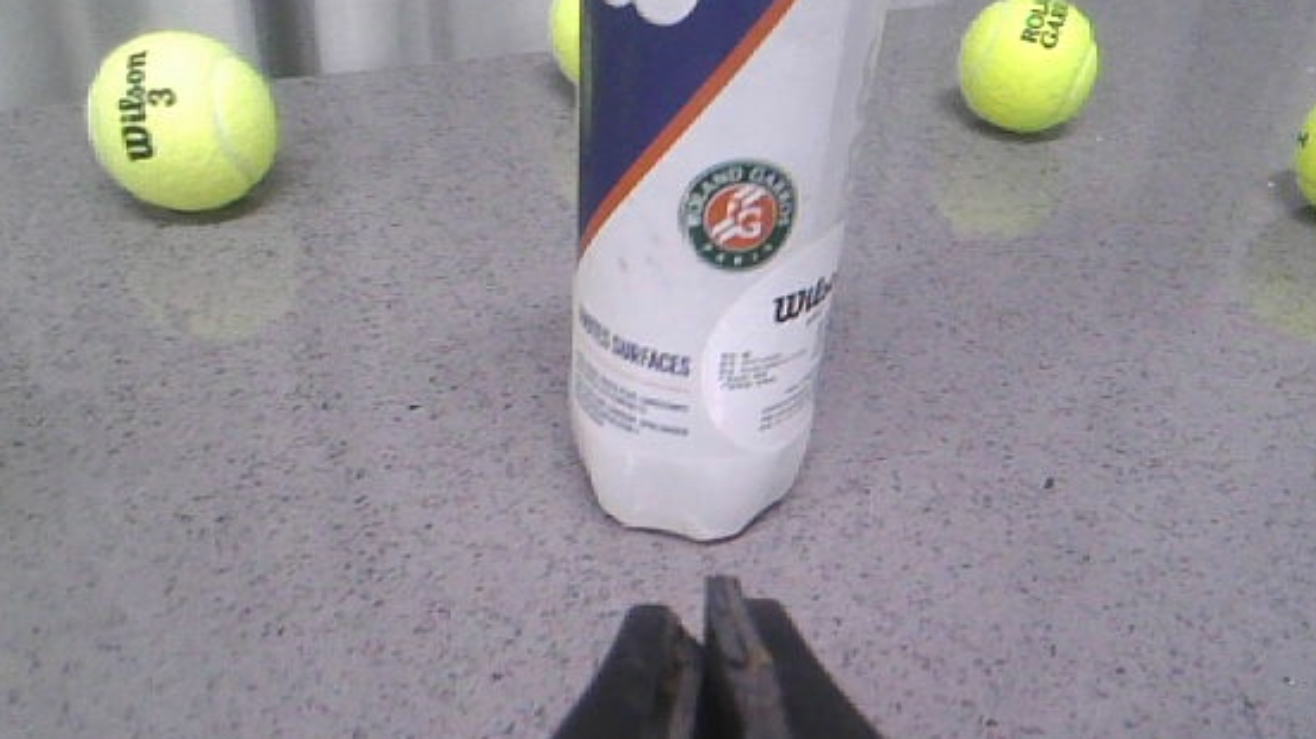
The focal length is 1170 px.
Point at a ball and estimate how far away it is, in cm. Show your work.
Pixel: (179, 110)
Edge pixels: (182, 32), (182, 210)
Span in the image = 210 - 32 = 178 px
Actual span ~ 6.7 cm
Depth = focal length * actual span / span in the image = 1170 * 6.7 / 178 = 44.0 cm
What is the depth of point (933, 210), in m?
0.527
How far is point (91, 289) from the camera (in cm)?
42.9
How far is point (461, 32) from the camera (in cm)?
63.8
